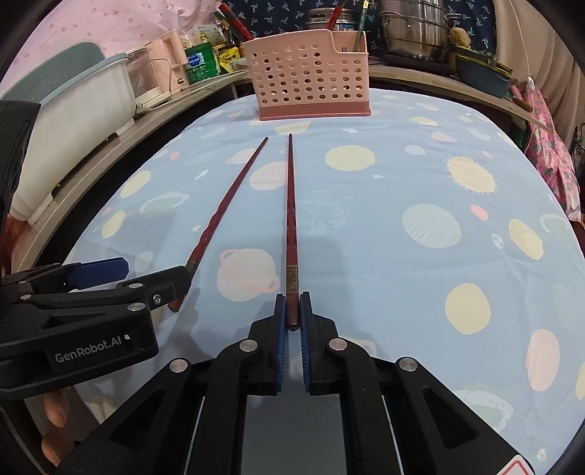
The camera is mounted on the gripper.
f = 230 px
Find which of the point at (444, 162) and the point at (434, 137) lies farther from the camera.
point at (434, 137)
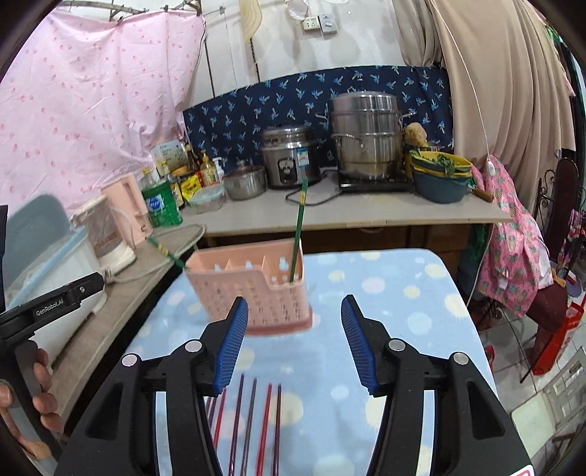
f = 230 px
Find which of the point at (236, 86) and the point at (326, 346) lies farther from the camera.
point at (236, 86)
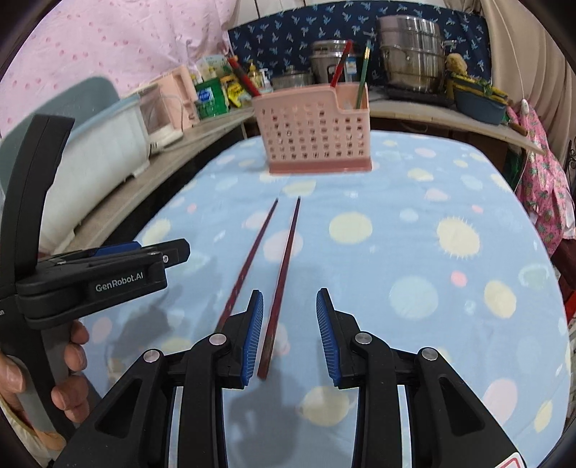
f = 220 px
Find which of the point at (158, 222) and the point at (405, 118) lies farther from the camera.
point at (405, 118)
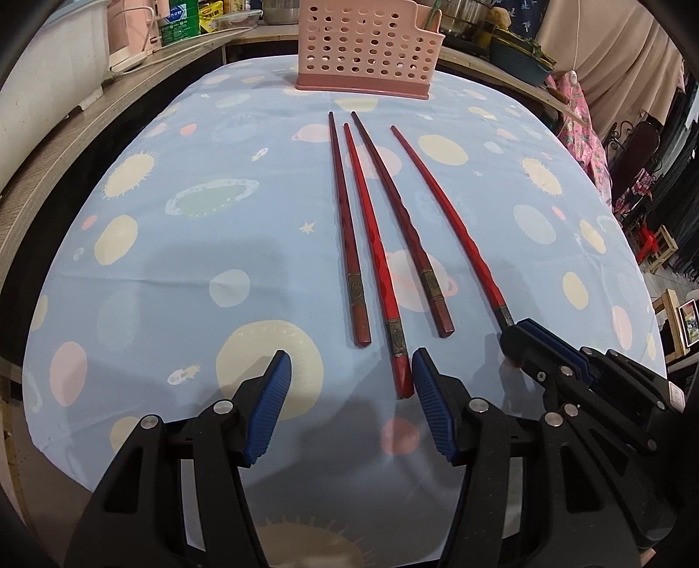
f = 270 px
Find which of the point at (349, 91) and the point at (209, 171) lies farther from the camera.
point at (349, 91)
